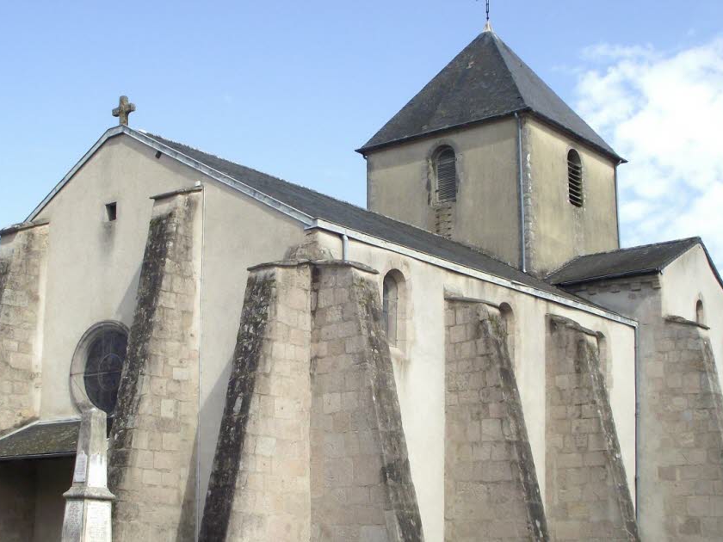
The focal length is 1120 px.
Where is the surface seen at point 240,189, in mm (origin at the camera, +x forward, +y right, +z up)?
(18289, -1974, 1328)

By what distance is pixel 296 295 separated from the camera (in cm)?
1682

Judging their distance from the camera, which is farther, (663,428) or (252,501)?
(663,428)

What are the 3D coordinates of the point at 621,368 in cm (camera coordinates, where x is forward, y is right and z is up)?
(2391, 547, -206)

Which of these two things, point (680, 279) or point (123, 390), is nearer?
point (123, 390)

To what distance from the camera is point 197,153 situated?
21221mm

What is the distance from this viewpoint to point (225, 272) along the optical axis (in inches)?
714

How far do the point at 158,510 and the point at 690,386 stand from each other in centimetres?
1217

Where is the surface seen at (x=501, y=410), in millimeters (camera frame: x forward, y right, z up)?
(18398, 2278, -2280)

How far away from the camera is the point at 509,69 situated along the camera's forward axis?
28.4 metres

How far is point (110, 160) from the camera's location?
20515 mm

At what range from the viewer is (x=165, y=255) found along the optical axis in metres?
18.0

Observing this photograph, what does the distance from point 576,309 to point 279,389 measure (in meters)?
8.72

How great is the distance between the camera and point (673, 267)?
25195 mm

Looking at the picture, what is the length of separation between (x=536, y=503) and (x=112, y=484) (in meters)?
6.57

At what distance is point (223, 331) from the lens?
17.8 meters

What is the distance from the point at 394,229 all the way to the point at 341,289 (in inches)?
240

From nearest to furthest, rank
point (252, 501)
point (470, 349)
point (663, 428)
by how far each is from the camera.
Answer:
point (252, 501), point (470, 349), point (663, 428)

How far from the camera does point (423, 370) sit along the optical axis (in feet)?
61.7

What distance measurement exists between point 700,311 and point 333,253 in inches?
477

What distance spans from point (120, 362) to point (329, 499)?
16.6 ft

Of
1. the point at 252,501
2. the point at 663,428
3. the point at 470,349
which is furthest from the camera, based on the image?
the point at 663,428

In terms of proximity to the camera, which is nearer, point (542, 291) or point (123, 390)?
point (123, 390)
